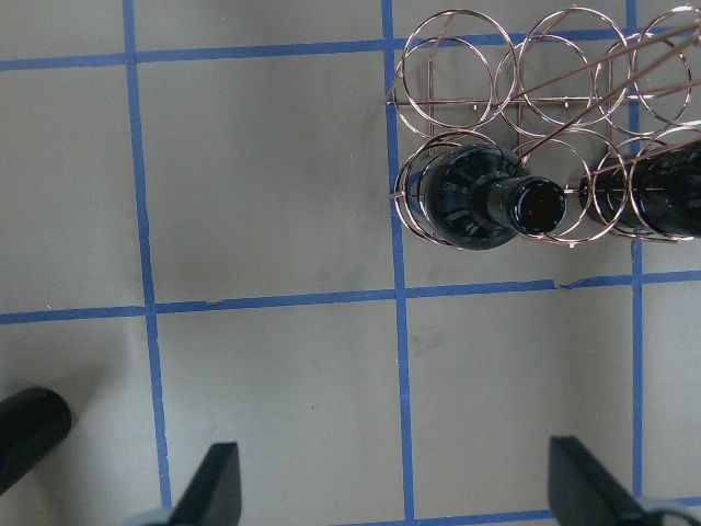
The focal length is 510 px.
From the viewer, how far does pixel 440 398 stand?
1.663 feet

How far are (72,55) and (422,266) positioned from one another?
384 mm

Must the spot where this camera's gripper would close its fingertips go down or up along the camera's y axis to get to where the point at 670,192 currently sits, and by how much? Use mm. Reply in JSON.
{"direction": "up", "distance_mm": 107}

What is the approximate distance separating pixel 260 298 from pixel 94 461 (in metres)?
0.234

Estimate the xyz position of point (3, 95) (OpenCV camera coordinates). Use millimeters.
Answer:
(-331, -153, 470)

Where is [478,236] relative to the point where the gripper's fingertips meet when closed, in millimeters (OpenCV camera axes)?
(68, -75, 172)

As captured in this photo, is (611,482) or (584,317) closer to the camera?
(611,482)

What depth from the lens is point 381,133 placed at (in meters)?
0.484

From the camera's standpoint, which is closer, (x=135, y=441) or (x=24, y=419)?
(x=24, y=419)

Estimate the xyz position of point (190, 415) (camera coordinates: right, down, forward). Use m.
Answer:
(-0.165, 0.155, 0.501)

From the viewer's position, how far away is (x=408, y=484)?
0.513 metres

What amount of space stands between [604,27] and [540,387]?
355 mm

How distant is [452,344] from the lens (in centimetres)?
50.3

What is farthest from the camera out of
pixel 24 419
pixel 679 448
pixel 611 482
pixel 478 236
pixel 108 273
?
pixel 679 448

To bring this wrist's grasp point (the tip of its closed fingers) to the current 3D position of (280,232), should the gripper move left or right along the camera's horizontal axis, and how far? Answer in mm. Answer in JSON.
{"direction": "left", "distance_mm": 84}

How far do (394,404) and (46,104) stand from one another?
440 millimetres

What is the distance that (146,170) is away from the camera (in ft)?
1.575

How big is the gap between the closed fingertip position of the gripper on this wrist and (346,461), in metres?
0.379

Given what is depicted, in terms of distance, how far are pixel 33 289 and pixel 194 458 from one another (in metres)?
0.227

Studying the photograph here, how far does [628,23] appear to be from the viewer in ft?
1.582

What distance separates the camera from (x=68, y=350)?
0.493 meters

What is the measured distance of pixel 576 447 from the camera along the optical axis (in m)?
0.135

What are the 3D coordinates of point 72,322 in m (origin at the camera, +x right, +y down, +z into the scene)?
(-0.276, 0.061, 0.490)

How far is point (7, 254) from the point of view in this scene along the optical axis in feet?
1.584

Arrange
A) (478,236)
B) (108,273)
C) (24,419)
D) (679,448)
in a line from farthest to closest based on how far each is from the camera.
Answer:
1. (679,448)
2. (108,273)
3. (24,419)
4. (478,236)

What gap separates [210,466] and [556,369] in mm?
452
